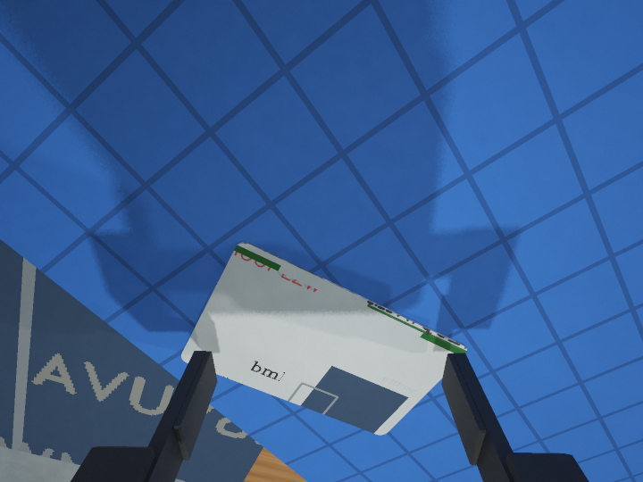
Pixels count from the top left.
Q: I need to know which is nearer the camera, the card at (317, 343) or the spot at pixel (234, 141).
A: The spot at pixel (234, 141).
Q: Judging by depth only, is the spot at pixel (158, 211) nearer to the viewer than the spot at pixel (219, 432)? (Y/N)
A: Y.
Q: From this vantage point, how far off is the spot at pixel (620, 102)? I need it in centimetres.
A: About 8.4 cm.
Q: What is the depth value of the spot at pixel (24, 474)? I need it in centimetres.
A: About 163.7 cm.
Q: What is the Euclidean distance between the spot at pixel (234, 141) and the card at (317, 343)? I need it in centimetres.
A: About 7.0 cm.
Q: So how far is the spot at pixel (219, 432) from the spot at pixel (423, 90)? I need it in centimetres.
A: About 14.6 cm.
Q: Report the depth difference of the spot at pixel (92, 342) with respect to the spot at pixel (423, 90). I need it in centimetres.
A: About 3.8 cm.
